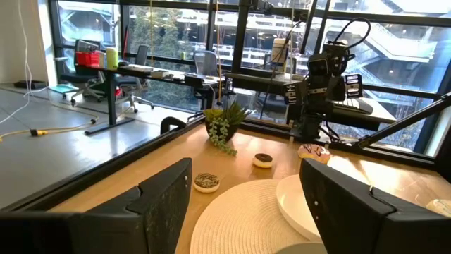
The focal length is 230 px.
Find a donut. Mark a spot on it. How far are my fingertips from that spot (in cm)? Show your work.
Where the fingertips would meet: at (248, 169), depth ~ 11.0 cm
Donut: at (262, 161), depth ~ 54.6 cm
Ahead = object depth - fingertip depth = 54.6 - 11.0 = 43.6 cm
Right of the fingertips ~ 7.3 cm
Down from the fingertips ~ 5.6 cm
Total distance = sqrt(ahead**2 + right**2 + down**2) = sqrt(43.6**2 + 7.3**2 + 5.6**2) = 44.6 cm
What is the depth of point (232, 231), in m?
0.33
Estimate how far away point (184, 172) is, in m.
0.09
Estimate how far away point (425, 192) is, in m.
0.52
